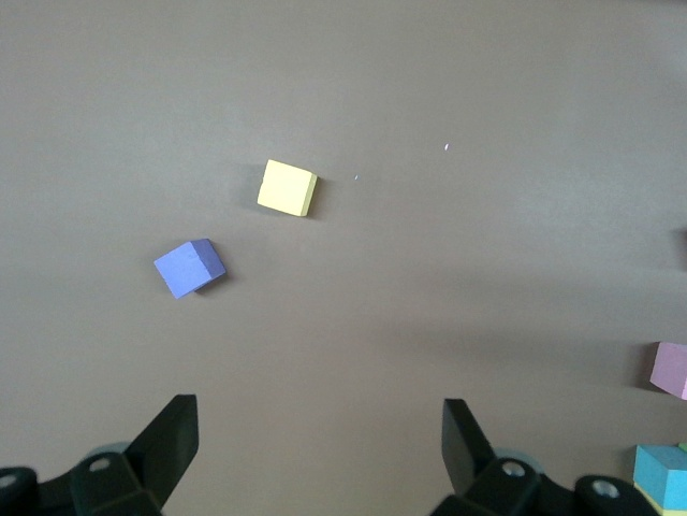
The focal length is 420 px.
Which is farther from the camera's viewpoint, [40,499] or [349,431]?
[349,431]

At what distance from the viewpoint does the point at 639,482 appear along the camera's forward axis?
61.9 cm

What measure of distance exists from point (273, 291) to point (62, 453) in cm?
43.3

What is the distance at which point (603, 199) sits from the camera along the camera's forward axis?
1.927 ft

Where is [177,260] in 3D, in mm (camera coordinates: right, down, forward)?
(-228, -3, 558)

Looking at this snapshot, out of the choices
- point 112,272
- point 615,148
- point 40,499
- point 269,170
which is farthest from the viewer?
point 112,272

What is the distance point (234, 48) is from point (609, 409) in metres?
0.76

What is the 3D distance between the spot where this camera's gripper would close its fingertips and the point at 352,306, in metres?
0.45

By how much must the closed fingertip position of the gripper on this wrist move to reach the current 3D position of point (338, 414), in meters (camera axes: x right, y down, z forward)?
(-0.002, 0.169, 0.471)

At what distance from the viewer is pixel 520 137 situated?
0.58 metres

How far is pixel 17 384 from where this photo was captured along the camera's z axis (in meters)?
0.65

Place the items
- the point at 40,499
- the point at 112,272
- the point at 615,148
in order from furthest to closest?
the point at 112,272 > the point at 615,148 > the point at 40,499

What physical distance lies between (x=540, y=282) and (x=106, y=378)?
67.3 centimetres

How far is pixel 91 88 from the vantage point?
593 millimetres

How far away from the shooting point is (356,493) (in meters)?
0.65

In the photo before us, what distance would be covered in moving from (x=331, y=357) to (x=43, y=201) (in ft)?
1.60

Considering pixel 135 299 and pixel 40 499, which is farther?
pixel 135 299

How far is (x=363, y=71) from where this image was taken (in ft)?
1.90

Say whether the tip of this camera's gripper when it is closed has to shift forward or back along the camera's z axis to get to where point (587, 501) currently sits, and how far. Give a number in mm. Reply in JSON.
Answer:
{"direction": "back", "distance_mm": 71}

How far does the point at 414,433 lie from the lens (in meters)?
0.63

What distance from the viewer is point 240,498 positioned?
2.152 ft

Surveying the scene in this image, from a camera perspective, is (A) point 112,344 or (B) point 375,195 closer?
(B) point 375,195

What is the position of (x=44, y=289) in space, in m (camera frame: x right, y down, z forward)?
(-0.461, 0.041, 0.629)

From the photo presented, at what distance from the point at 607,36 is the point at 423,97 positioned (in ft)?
0.86

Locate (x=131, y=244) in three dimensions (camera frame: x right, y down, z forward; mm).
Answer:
(-321, -27, 616)

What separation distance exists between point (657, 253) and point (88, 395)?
0.88 meters

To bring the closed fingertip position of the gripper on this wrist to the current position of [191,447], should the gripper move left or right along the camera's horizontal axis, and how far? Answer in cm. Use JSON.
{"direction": "left", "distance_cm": 4.4}
